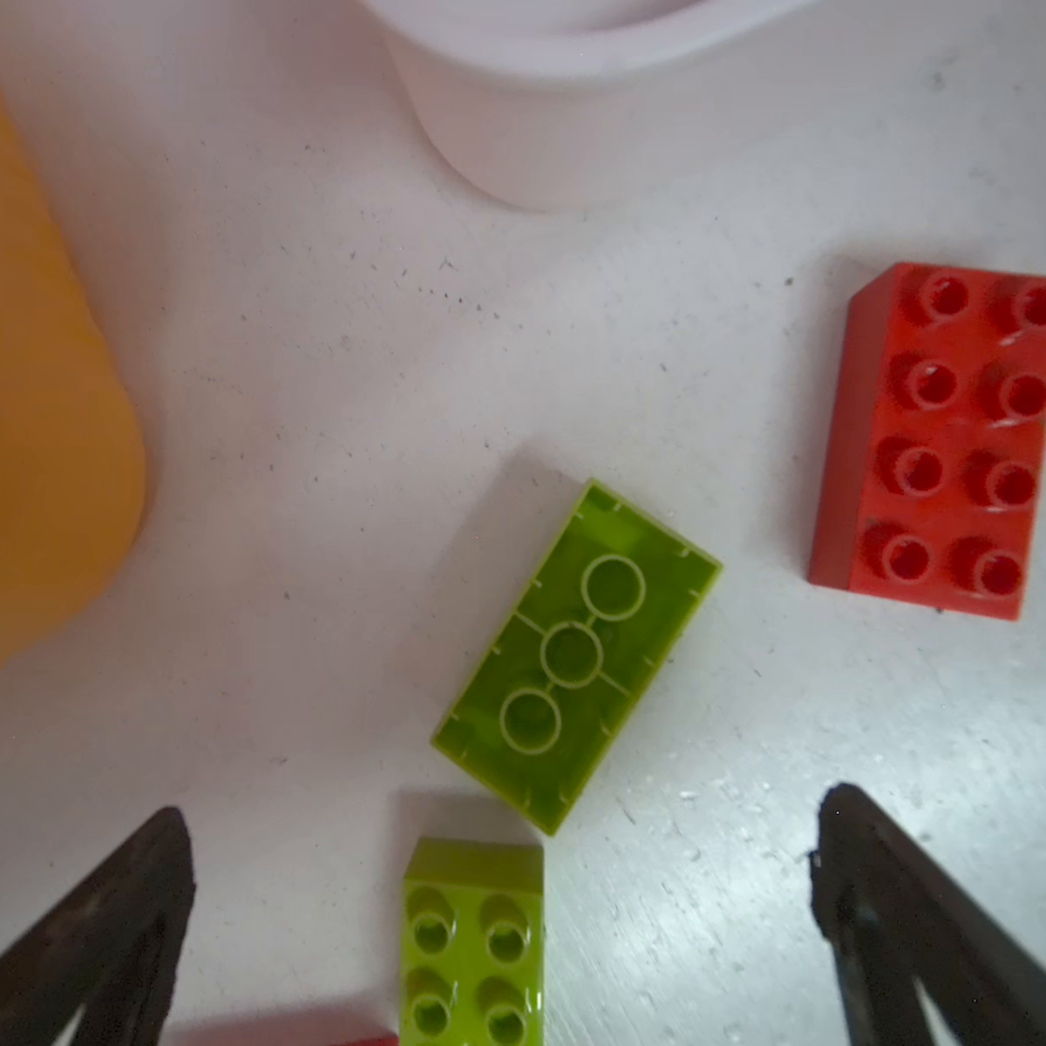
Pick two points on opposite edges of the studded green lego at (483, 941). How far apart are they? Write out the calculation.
True size ~ 3.1 cm
Endpoints: (400, 941), (544, 941)
Size in pixels = 544 - 400 = 144 px
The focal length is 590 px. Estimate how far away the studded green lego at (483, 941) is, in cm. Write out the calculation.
Depth = focal length * true size / size in pixels = 590 * 3.1 / 144 = 12.7 cm
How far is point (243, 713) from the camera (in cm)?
15.7
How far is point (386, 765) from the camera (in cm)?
15.2
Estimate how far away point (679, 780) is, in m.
0.141
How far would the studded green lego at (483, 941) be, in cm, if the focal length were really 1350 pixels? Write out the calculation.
Depth = focal length * true size / size in pixels = 1350 * 3.1 / 144 = 29.1 cm
